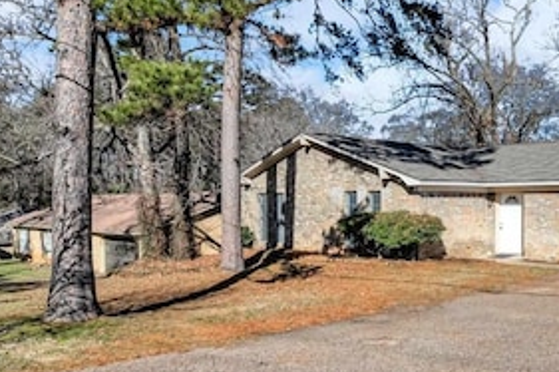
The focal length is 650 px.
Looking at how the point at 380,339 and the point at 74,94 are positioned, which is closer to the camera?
the point at 380,339

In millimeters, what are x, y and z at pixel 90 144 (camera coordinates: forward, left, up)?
(10340, 2670, 563)

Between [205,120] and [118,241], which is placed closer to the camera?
[118,241]

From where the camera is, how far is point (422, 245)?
17.7 m

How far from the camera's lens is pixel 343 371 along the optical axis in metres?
6.51

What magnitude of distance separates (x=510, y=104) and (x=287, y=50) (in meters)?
20.6

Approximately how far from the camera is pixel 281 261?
719 inches

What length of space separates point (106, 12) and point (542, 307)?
8813 mm

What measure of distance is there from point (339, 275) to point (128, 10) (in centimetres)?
706

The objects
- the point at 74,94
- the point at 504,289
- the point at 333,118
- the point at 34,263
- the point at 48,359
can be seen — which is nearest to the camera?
the point at 48,359

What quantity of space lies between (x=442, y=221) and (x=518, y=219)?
89.1 inches

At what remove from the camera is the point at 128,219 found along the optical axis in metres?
20.0

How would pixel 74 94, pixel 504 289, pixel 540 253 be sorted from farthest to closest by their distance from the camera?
pixel 540 253
pixel 504 289
pixel 74 94

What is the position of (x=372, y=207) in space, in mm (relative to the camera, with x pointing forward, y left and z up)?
(19244, -2819, -658)

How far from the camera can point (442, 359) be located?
22.4 ft

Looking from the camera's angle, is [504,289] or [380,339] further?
[504,289]

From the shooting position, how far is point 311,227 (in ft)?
69.1

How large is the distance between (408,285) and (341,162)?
25.0 ft

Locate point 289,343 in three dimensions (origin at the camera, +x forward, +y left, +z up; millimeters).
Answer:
(8104, -139, -1973)

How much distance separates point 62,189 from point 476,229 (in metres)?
11.9

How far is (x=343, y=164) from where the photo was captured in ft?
65.9

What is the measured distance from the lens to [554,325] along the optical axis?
332 inches

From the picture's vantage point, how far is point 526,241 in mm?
17470
